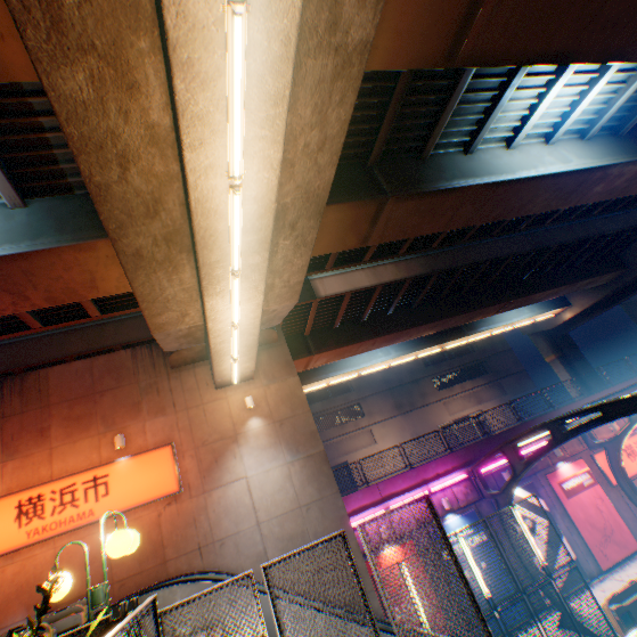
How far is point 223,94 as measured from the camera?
444 centimetres

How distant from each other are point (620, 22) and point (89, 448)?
18.3 m

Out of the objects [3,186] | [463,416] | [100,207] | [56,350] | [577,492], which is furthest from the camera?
[463,416]

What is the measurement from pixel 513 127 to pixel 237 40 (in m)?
11.1

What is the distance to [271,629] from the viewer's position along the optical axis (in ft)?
25.4

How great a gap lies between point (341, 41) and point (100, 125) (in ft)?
11.7

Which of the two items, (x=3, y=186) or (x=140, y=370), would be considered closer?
(x=3, y=186)

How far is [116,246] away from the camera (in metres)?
6.77

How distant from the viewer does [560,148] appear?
12.8 meters

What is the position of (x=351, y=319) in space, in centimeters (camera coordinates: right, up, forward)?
(185, -4, 2112)

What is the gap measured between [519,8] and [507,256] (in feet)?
55.6

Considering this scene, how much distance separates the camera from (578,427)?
12575 millimetres

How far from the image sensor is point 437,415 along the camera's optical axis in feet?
140

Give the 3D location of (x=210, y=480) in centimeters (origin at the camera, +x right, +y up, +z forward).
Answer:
(-379, -561, 1268)

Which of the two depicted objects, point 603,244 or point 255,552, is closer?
point 255,552

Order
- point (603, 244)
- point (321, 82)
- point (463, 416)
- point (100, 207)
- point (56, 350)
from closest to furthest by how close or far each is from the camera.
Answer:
point (321, 82), point (100, 207), point (56, 350), point (603, 244), point (463, 416)

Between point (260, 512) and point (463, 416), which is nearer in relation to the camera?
point (260, 512)

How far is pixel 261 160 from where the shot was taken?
5527mm

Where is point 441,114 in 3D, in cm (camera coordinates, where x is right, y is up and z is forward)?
(326, 545, 973)

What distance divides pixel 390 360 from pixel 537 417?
30.7ft

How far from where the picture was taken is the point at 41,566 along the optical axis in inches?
421

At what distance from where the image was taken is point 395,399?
42.6 metres

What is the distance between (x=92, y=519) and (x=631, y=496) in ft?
77.8
